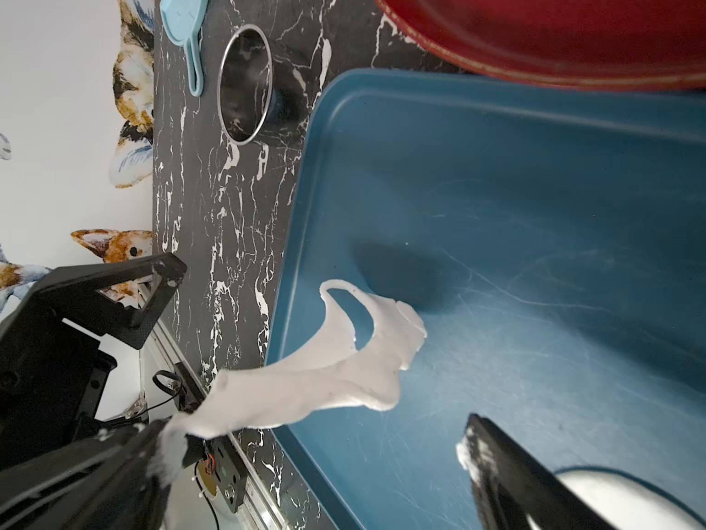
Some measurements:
The blue tray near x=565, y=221 lies ahead of the gripper tips, along the gripper axis, by 2.1 inches.
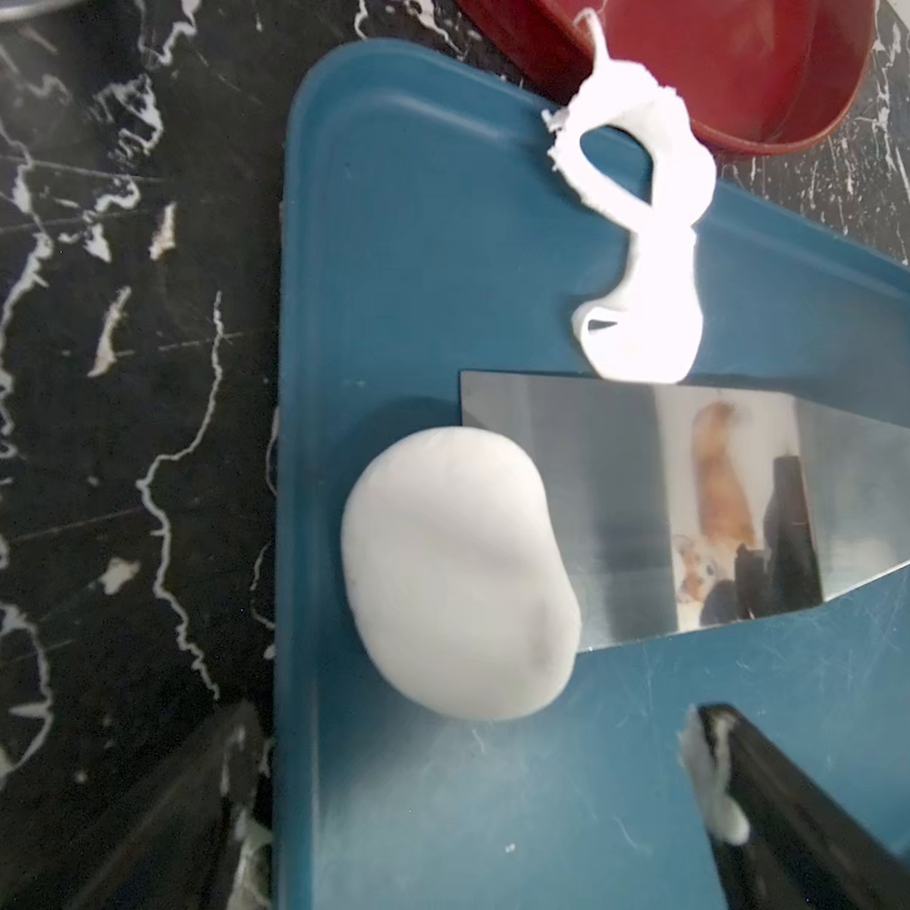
The blue tray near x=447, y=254 lies ahead of the gripper tips, along the gripper axis, by 3.4 inches.
